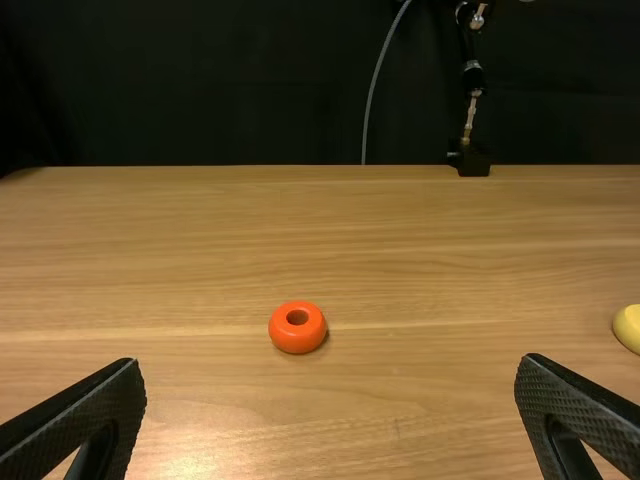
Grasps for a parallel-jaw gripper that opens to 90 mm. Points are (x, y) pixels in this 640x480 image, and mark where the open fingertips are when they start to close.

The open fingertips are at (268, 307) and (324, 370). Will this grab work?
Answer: Yes

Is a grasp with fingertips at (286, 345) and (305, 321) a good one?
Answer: No

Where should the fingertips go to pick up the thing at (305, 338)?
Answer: [[255, 335], [338, 332]]

